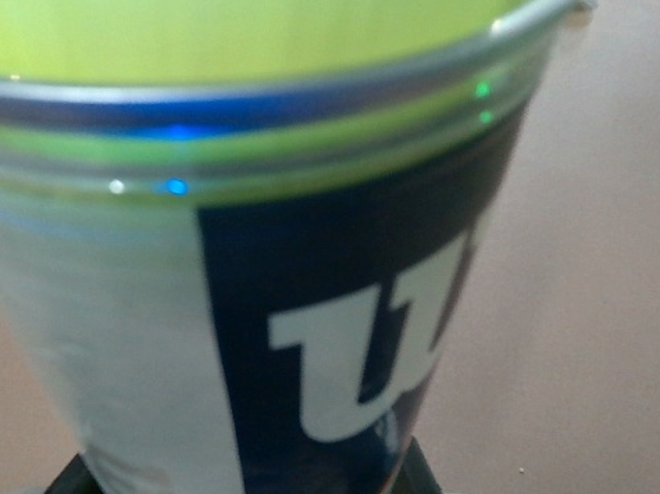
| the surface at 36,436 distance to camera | 22.5 centimetres. |
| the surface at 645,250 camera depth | 34.9 centimetres. |
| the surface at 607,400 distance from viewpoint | 26.7 centimetres. |
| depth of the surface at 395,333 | 6.7 centimetres. |
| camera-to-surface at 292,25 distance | 17.5 centimetres. |
